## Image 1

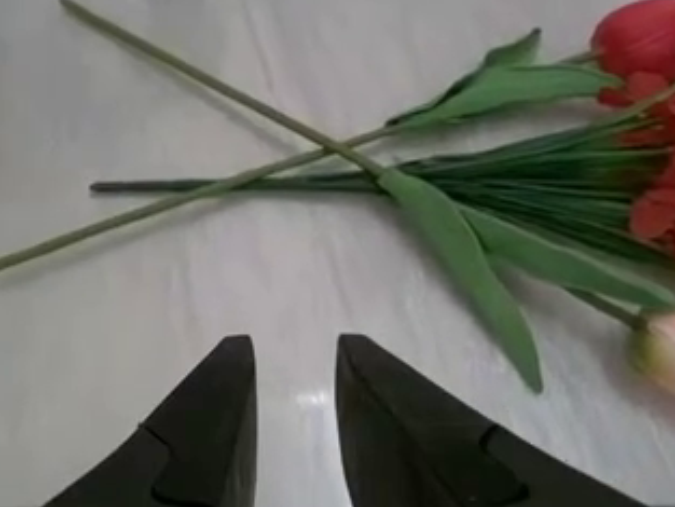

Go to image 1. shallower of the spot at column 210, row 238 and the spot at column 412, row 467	The spot at column 412, row 467.
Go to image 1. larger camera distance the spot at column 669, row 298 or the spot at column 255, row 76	The spot at column 255, row 76.
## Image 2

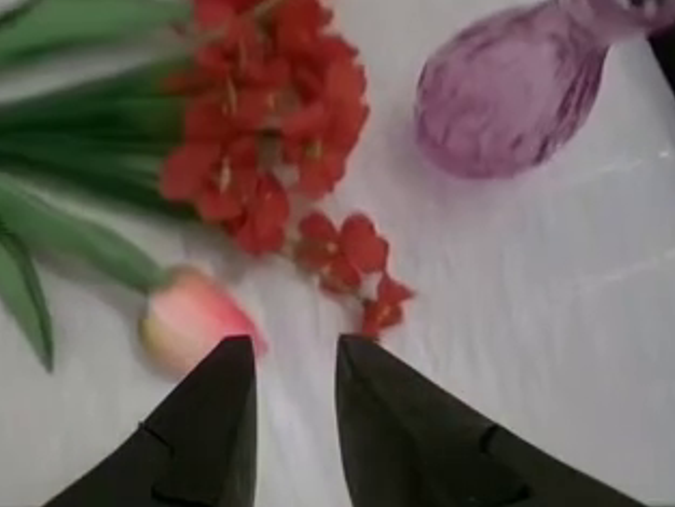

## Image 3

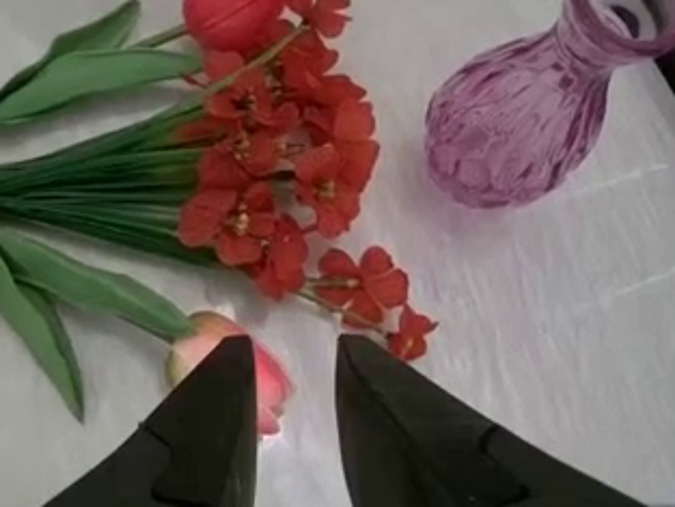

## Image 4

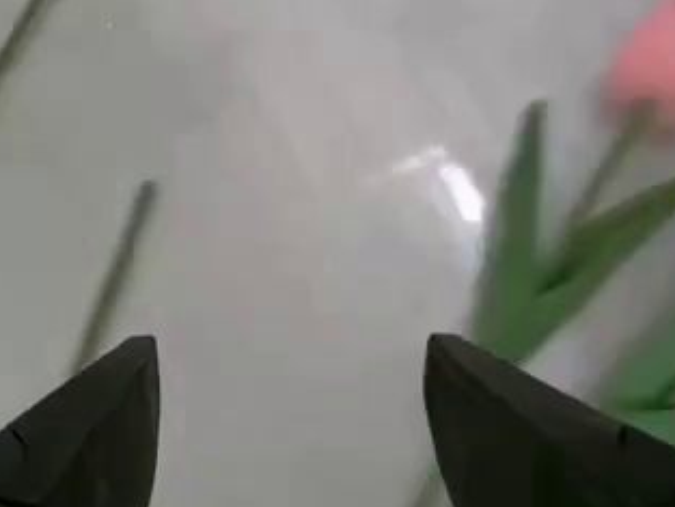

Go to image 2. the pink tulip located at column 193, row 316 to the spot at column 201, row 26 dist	12 cm.
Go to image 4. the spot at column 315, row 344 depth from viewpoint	24 cm.
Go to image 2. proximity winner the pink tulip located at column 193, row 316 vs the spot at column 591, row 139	The pink tulip located at column 193, row 316.
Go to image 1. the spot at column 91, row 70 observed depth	31 cm.
